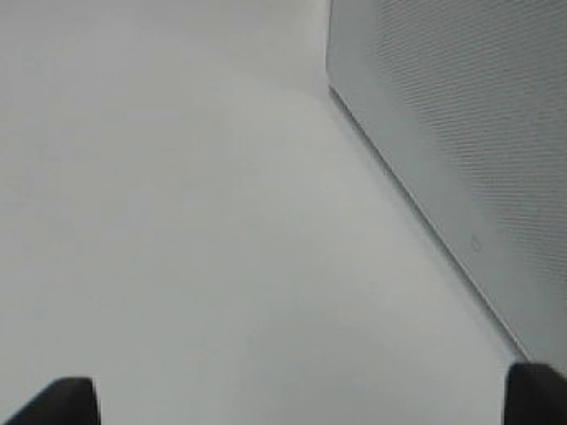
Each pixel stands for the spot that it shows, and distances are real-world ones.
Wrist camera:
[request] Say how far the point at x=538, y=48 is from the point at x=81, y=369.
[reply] 26.2 centimetres
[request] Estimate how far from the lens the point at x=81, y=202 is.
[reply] 48.6 centimetres
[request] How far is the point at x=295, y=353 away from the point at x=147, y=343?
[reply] 7.6 centimetres
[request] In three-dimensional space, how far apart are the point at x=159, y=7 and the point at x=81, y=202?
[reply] 19.8 centimetres
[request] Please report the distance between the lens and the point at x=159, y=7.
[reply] 61.6 centimetres
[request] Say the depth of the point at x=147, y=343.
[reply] 42.1 centimetres
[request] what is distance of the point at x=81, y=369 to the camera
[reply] 41.0 centimetres
